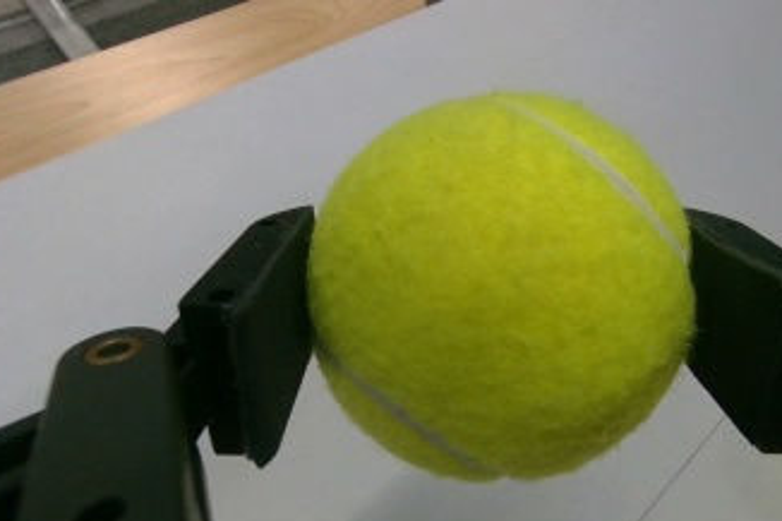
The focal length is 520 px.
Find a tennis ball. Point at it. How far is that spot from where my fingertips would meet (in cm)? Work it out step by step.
Where the fingertips would meet: at (481, 265), depth ≈ 10.8 cm
Tennis ball: at (502, 296), depth ≈ 7.7 cm
Forward = object depth − fingertip depth = 7.7 − 10.8 = -3.1 cm
Right of the fingertips ≈ 0.2 cm
Down from the fingertips ≈ 0.6 cm
Straight-line distance = √(forward² + right² + down²) = √((-3.1)² + 0.2² + 0.6²) = 3.2 cm
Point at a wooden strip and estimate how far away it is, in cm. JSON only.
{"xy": [22, 123], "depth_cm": 29.8}
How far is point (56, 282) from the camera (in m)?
0.22
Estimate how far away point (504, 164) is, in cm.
7.9
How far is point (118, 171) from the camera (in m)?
0.26
